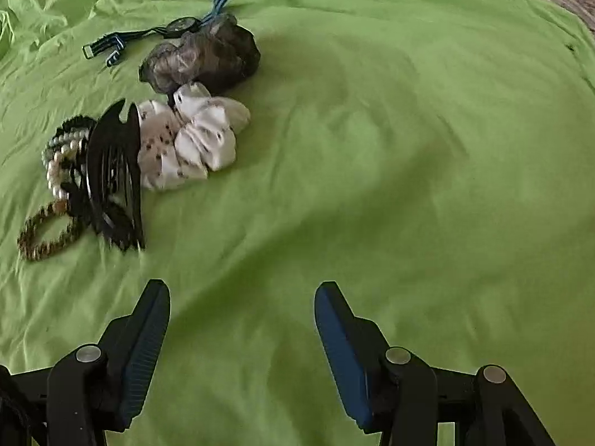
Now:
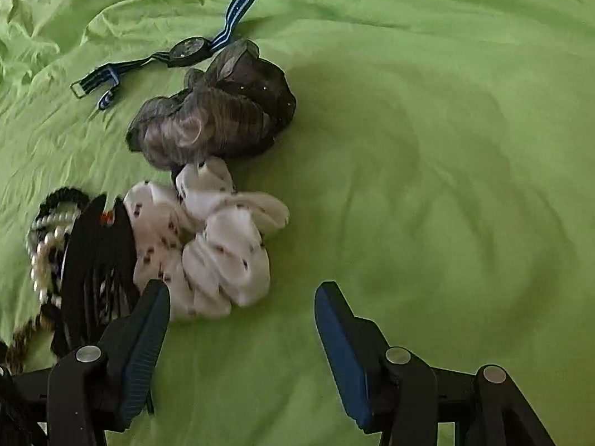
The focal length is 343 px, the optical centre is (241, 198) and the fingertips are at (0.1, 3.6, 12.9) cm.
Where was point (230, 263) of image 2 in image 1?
[209, 136]
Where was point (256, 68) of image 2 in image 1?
[234, 32]
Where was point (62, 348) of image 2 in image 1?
[70, 229]
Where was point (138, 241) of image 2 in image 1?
[143, 135]
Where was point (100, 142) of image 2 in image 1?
[108, 87]
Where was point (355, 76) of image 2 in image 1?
[307, 42]
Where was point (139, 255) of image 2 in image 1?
[143, 144]
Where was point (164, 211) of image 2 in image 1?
[163, 118]
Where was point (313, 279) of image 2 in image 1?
[265, 155]
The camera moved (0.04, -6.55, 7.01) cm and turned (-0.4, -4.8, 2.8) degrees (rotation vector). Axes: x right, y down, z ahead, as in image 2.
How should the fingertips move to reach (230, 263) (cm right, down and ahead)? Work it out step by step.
Match in image 1: (209, 136)
Lens distortion: small
With the camera's turn undone = (209, 136) rotated by (0.4, 4.8, -2.8) degrees = (235, 135)
Shift in y = 135 − 263 = -128 px
Pixels from centre = 135 − 198 = -63 px
Depth = (focal length × move down − pixels from centre × move ahead) ÷ shift = (343 × (-6.55) − (-63) × 7.01) ÷ (-128) = (-2246.65 − (-441.63)) ÷ (-128) = -1805.02 ÷ (-128) = 14.1 cm
Right of the camera = (x − centre x) × depth ÷ focal length = (230 − 241) × 14.1 ÷ 343 = -0.5 cm
Down from the camera = (y − centre y) × depth ÷ focal length = (263 − 198) × 14.1 ÷ 343 = 2.7 cm
Offset = (right, down, depth) − fingertips = (-0.5, 2.7, 14.1) − (0.1, 3.6, 12.9) = (-0.6, -0.9, 1.2) cm
Would the fingertips close on that exact spot? maybe
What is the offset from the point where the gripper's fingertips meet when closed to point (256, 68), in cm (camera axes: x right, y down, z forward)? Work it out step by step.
Match in image 1: (234, 32)
Lens distortion: too large to triangulate
Depth ≈ 17.8 cm
Right of the camera ≈ 0.8 cm
Down from the camera ≈ -7.1 cm
Offset = (right, down, depth) − fingertips = (0.8, -7.1, 17.8) − (0.1, 3.6, 12.9) = (0.7, -10.7, 4.9) cm
Would the fingertips close on that exact spot? no
